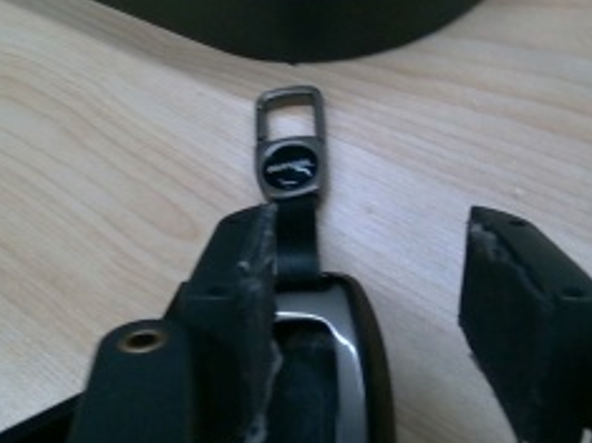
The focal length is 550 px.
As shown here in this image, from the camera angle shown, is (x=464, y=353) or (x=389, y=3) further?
(x=389, y=3)

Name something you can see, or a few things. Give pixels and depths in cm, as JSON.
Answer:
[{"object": "metal loop tag", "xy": [290, 157], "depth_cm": 15.6}, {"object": "car key fob", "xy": [316, 431], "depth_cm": 10.8}]

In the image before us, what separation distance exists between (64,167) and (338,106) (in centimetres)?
8.9

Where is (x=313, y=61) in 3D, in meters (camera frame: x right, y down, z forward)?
(0.006, -0.053, 0.182)

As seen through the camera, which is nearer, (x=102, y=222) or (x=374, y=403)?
(x=374, y=403)

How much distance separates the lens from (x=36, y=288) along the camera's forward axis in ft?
0.514

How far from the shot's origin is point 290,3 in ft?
0.532

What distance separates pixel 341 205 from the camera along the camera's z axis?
155 mm

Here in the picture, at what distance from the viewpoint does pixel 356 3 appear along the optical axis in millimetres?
161

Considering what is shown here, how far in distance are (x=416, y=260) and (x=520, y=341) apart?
0.219 ft

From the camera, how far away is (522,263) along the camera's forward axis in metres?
0.079

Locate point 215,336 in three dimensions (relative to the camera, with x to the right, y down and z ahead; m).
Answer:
(-0.011, 0.015, 0.074)

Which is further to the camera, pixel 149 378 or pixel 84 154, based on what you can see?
pixel 84 154

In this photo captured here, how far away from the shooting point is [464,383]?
5.01 inches

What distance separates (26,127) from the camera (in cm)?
18.7

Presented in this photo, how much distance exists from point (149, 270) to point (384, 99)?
0.087 meters

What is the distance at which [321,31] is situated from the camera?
17.0 centimetres

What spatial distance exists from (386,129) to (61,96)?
4.39 inches
